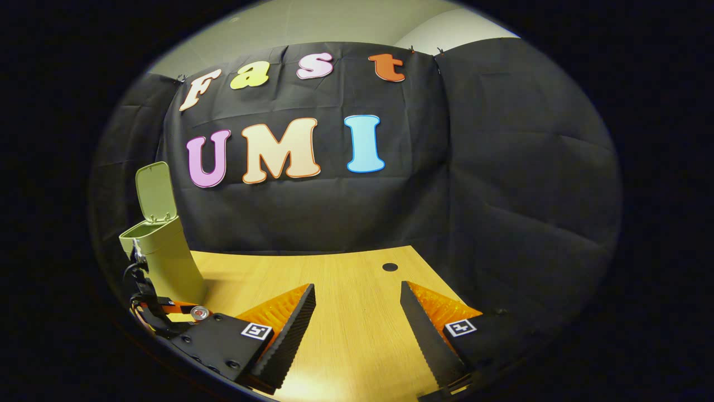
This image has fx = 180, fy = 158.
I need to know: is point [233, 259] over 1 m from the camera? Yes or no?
no
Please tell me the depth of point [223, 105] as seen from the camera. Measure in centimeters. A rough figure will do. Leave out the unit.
61
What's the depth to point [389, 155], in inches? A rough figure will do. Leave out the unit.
30
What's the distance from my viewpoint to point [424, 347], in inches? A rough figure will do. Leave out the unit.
3
